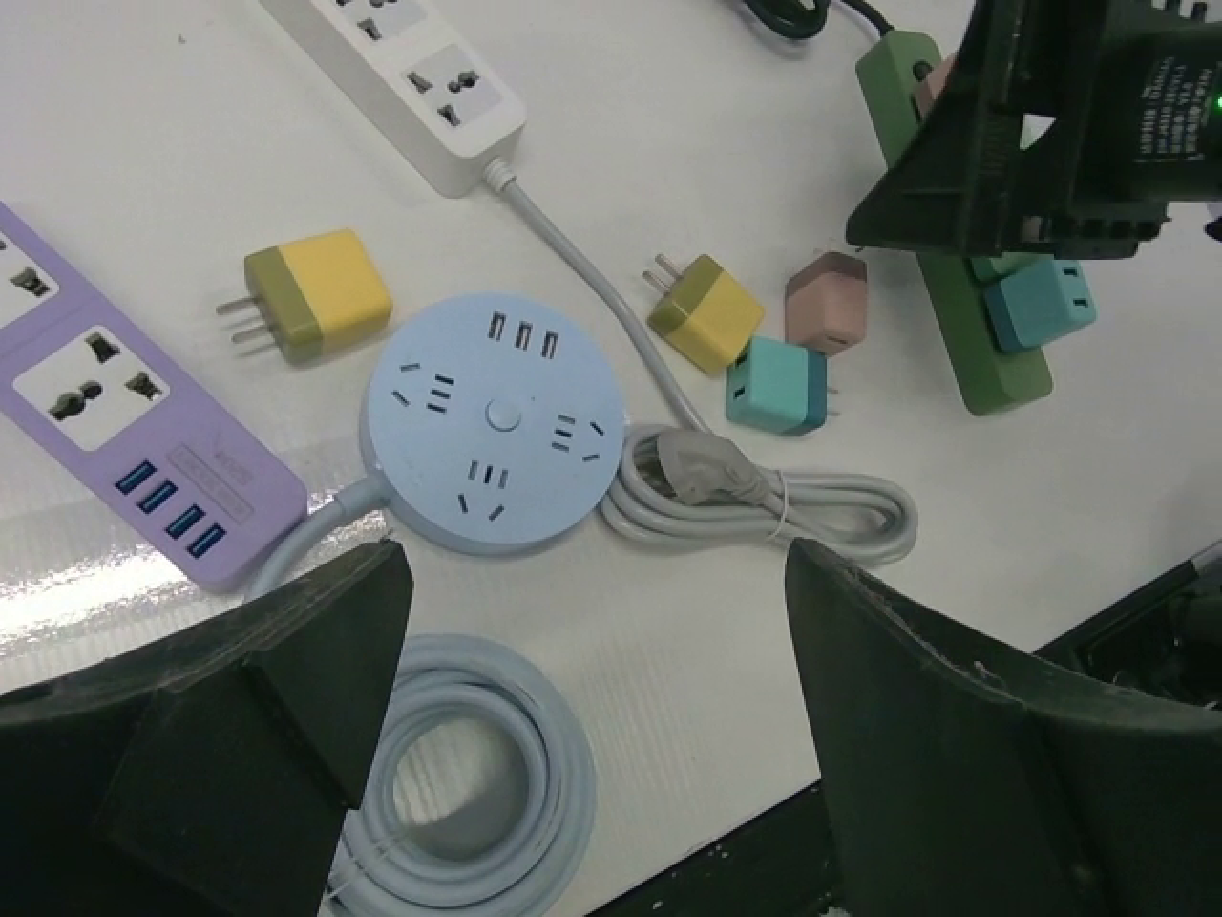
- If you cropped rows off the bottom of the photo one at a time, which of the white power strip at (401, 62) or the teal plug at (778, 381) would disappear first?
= the teal plug
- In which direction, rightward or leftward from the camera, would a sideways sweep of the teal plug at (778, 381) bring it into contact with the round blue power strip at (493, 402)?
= leftward
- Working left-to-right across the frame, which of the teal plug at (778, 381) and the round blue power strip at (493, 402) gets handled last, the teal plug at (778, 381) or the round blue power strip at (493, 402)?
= the teal plug
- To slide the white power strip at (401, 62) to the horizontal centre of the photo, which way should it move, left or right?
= right
